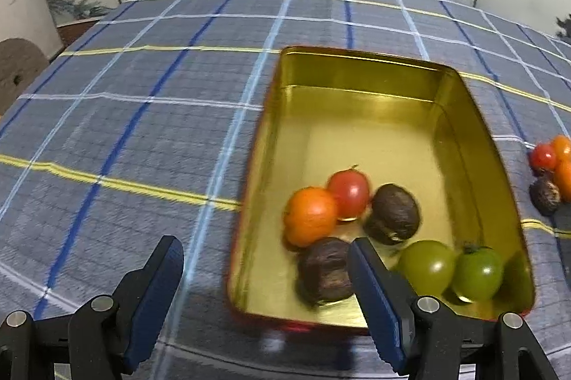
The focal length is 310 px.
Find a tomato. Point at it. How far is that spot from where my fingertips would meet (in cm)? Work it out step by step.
Where the fingertips would meet: at (262, 240), depth ≈ 13.1 cm
Tomato: at (348, 185), depth ≈ 19.4 cm
Ahead = object depth - fingertip depth = 19.4 - 13.1 = 6.3 cm
Right of the fingertips ≈ 5.5 cm
Down from the fingertips ≈ -1.8 cm
Straight-line distance = √(ahead² + right² + down²) = √(6.3² + 5.5² + (-1.8)²) = 8.6 cm
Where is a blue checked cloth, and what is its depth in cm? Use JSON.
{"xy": [125, 147], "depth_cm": 26.6}
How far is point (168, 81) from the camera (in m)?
0.331
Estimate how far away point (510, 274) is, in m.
0.141
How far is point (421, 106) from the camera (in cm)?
28.5
